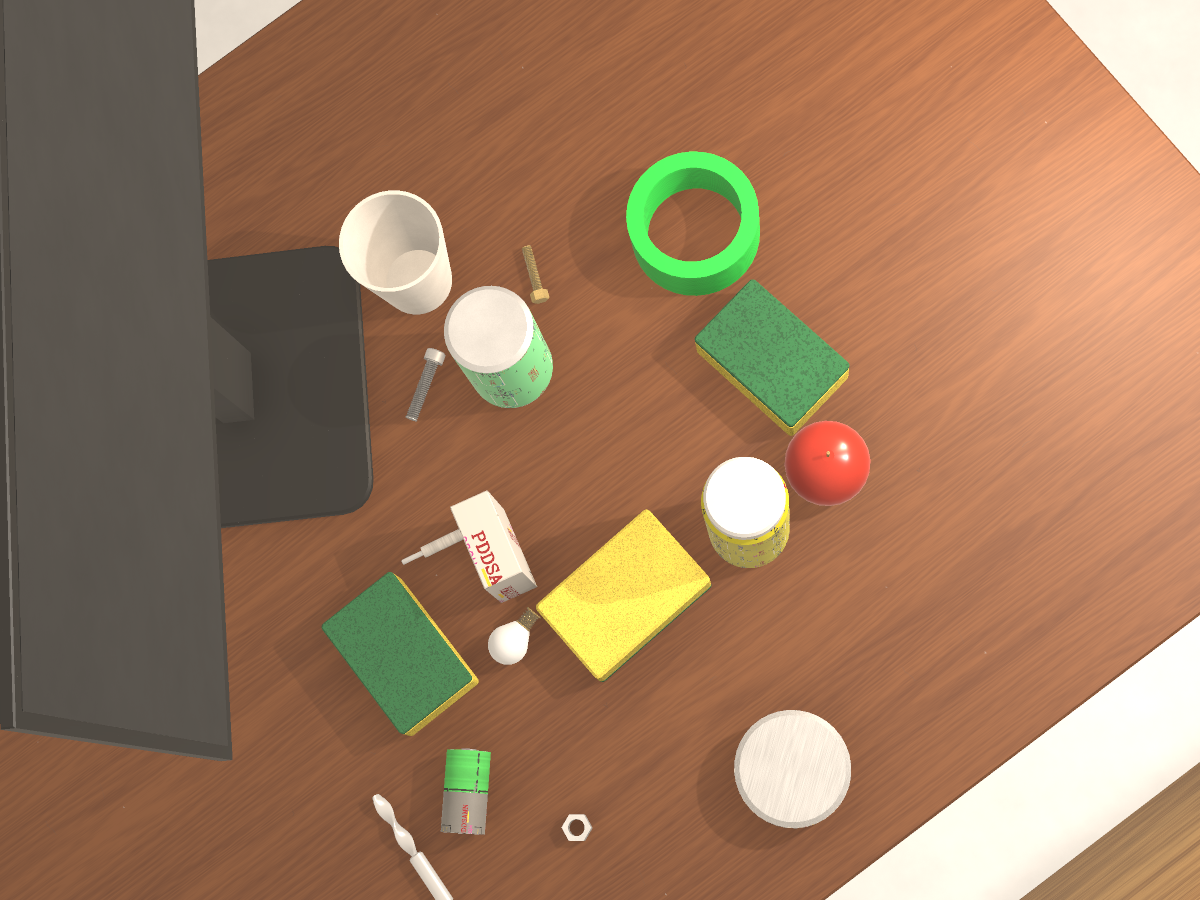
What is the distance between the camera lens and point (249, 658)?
1470 millimetres

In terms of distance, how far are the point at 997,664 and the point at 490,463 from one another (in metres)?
0.42

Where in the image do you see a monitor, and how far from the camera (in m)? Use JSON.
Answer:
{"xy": [144, 384], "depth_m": 1.202}

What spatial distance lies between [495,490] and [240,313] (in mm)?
253

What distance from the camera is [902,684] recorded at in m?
1.42

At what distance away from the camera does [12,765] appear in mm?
1472

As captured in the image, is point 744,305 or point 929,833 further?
point 929,833

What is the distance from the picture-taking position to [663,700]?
1432 millimetres

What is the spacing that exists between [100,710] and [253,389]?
0.48 meters

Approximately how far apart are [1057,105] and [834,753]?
541 millimetres

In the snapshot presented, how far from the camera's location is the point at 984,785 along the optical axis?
2214 millimetres

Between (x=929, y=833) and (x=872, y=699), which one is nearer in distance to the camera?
(x=872, y=699)

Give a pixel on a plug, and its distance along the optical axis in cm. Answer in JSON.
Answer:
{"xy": [436, 546], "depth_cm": 146.4}

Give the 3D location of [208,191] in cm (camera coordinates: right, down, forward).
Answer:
(-32.1, -21.2, 155.3)

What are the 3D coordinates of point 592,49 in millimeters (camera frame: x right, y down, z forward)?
(-6, -327, 1544)

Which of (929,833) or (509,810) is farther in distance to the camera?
(929,833)

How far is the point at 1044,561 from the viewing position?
142.4 centimetres

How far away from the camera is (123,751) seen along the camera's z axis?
1466 mm

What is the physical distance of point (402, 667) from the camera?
1421 mm
